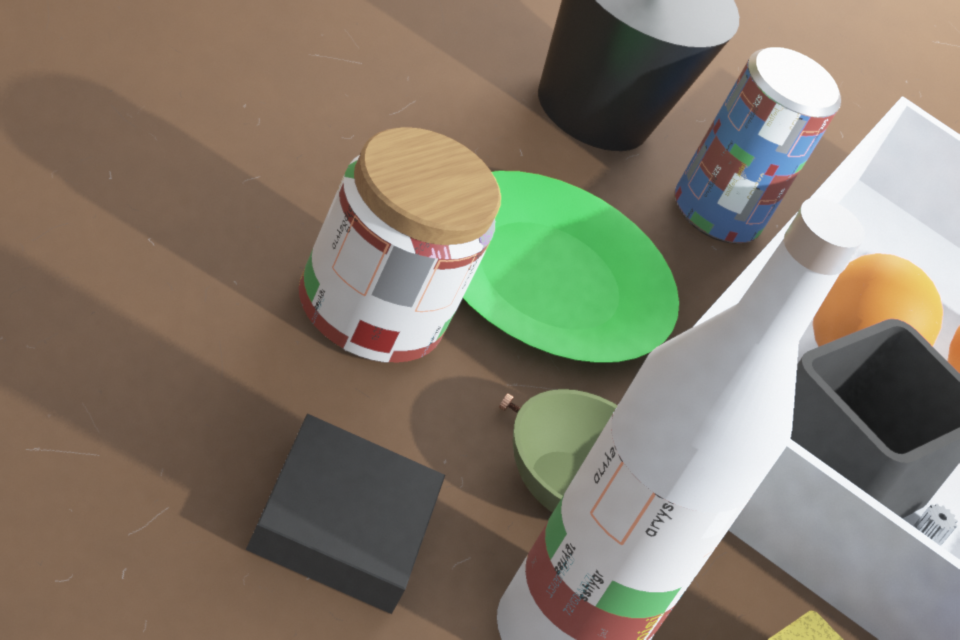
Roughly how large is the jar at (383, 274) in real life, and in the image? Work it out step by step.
Actual size: about 13.2 cm
Opposite edges: (346, 349), (451, 139)
Size in the image = sqrt((451 - 346)^2 + (349 - 139)^2) = 235 px
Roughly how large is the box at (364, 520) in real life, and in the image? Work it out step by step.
Actual size: about 8.1 cm
Opposite edges: (276, 481), (420, 545)
Size in the image = sqrt((420 - 276)^2 + (545 - 481)^2) = 158 px
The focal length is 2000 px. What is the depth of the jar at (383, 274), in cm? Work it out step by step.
Depth = focal length * actual size / size in the image = 2000 * 13.2 / 235 = 112.3 cm
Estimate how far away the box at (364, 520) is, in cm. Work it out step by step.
Depth = focal length * actual size / size in the image = 2000 * 8.1 / 158 = 102.5 cm
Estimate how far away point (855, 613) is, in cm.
112.6
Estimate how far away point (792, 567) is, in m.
1.134
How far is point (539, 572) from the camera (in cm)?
99.3
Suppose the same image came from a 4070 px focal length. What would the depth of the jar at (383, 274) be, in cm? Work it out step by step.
Depth = focal length * actual size / size in the image = 4070 * 13.2 / 235 = 228.6 cm
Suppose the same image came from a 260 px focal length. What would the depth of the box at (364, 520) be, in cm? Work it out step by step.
Depth = focal length * actual size / size in the image = 260 * 8.1 / 158 = 13.3 cm
